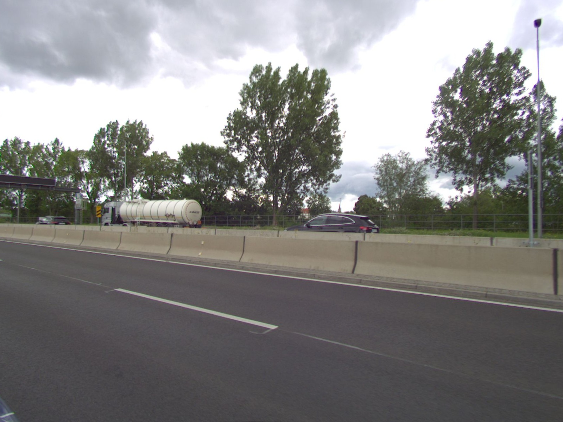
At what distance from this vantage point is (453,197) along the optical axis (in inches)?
1303

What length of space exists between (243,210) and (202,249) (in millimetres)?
34935

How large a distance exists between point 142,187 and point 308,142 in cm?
3333

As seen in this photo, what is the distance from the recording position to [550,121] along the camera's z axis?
30.6m

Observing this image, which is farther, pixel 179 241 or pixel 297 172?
pixel 297 172

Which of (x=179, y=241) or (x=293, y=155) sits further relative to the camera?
(x=293, y=155)

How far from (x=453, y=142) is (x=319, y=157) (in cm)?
1136

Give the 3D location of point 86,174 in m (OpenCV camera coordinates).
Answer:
(-35.56, -6.39, 61.40)

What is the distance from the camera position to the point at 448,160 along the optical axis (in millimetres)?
30513

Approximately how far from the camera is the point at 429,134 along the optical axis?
31.7 meters

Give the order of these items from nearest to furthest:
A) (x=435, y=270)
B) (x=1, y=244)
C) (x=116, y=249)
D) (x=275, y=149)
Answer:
(x=435, y=270), (x=116, y=249), (x=1, y=244), (x=275, y=149)

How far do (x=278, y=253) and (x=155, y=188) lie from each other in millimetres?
45677

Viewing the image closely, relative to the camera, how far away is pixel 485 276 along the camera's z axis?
6693 millimetres

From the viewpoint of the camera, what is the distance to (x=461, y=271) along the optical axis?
6.93 metres

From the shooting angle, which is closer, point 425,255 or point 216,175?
point 425,255

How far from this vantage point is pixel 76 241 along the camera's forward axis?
16.6 meters

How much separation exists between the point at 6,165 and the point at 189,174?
59366 millimetres

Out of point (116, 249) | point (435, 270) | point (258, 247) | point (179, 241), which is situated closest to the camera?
point (435, 270)

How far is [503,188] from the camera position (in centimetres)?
3010

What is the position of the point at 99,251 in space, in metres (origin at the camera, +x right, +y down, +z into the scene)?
(-7.40, 1.60, 13.79)

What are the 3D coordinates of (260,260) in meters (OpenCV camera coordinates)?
(-0.58, 1.31, 9.68)

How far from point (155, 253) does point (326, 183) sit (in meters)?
29.3

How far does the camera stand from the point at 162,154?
5151 centimetres
